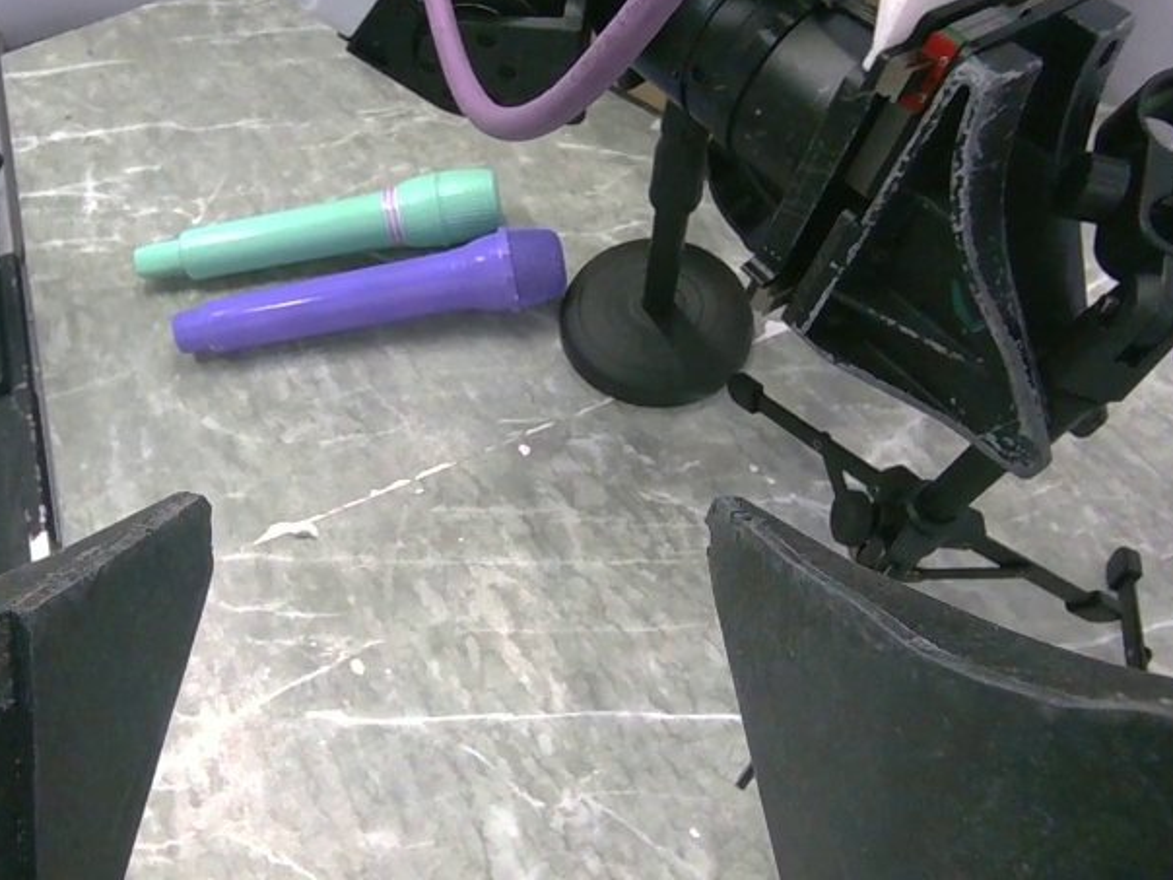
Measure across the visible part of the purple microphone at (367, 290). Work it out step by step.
Actual size ≈ 23.1 cm
Endpoints: (175, 318), (563, 262)
Apparent size = √((563 − 175)² + (318 − 262)²) = 392 px
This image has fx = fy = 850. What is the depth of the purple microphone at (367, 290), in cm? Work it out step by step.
Depth = focal length × actual size ÷ apparent size = 850 × 23.1 ÷ 392 = 50.1 cm
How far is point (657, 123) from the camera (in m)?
0.573
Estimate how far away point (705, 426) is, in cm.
46.0
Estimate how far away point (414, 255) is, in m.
0.531
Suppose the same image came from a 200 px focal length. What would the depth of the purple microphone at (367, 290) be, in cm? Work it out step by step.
Depth = focal length × actual size ÷ apparent size = 200 × 23.1 ÷ 392 = 11.8 cm
